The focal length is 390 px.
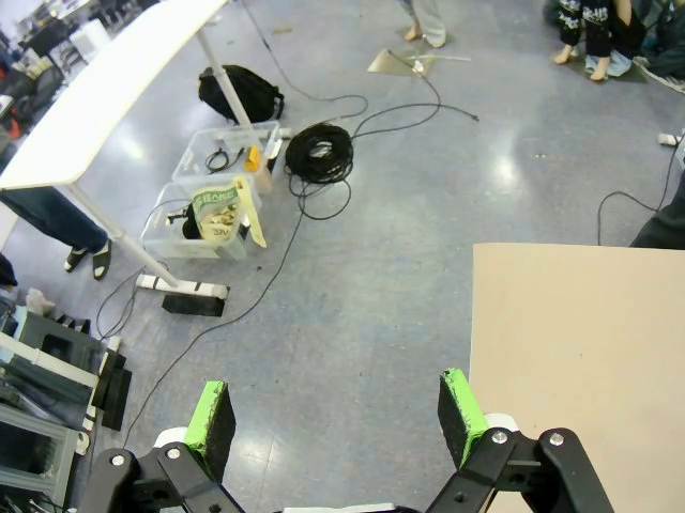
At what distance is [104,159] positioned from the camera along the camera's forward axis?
273.4 centimetres

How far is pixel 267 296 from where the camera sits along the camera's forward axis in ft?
5.510

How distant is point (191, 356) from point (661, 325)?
1.677 m

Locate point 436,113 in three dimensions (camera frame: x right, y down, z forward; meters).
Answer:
(0.561, -0.830, 1.978)

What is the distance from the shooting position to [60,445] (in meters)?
1.411

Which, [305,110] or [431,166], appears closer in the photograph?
[431,166]

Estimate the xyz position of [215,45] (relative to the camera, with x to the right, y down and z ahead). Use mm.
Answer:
(-1154, -2140, 3250)

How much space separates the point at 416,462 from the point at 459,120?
1667 mm

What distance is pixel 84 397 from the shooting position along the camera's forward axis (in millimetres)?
1619

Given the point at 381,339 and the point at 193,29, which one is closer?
the point at 193,29

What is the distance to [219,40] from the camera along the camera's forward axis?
329.9cm

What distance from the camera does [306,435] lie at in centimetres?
134.0

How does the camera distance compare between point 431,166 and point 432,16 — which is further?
point 432,16

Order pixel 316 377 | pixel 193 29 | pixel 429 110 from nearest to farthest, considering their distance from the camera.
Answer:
pixel 193 29 → pixel 316 377 → pixel 429 110

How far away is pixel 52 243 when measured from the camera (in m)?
2.381

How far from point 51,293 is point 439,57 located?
301.4 centimetres

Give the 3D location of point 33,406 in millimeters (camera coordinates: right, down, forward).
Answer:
(-1447, 685, 1377)

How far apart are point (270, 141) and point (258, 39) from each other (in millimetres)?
1688

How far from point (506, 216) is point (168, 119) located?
2582 millimetres

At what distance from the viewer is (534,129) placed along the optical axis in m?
1.743

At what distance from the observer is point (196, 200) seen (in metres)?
1.736

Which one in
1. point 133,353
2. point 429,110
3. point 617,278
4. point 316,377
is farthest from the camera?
point 429,110

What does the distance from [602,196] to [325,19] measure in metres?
2.705
